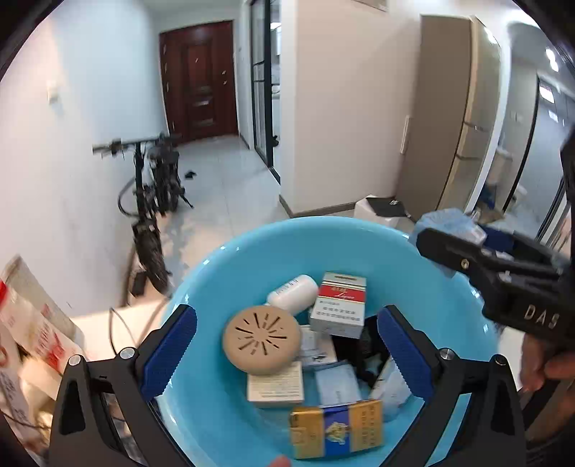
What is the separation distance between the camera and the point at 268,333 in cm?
20.3

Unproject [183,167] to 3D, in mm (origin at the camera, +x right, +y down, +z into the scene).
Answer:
(-1346, -973, 2527)

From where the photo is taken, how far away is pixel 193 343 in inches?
6.33

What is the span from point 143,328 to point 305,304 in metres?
0.24

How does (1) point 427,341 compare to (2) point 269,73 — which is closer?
(1) point 427,341

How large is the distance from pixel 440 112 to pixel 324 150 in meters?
0.89

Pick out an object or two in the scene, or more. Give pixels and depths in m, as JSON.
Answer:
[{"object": "gold-and-blue cigarette pack", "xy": [336, 428], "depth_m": 0.140}, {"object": "red-and-white cigarette pack", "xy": [340, 305], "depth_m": 0.225}, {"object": "light blue basin", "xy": [359, 248], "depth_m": 0.263}, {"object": "white bottle", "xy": [293, 294], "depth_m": 0.248}, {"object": "tan round disc", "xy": [261, 340], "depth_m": 0.197}]

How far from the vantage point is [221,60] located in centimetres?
248.9

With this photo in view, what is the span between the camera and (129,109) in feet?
4.33

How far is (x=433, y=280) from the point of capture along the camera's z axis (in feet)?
0.68

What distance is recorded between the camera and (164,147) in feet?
4.03

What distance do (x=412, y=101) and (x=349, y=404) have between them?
1836mm

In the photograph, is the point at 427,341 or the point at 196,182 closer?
the point at 427,341

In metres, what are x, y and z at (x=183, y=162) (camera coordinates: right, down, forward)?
(-1.438, -1.111, 2.669)

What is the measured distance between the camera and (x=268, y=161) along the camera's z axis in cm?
235.7

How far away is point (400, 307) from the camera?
0.801ft

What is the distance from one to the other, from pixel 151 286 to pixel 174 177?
845 millimetres

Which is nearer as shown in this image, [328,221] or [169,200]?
[328,221]
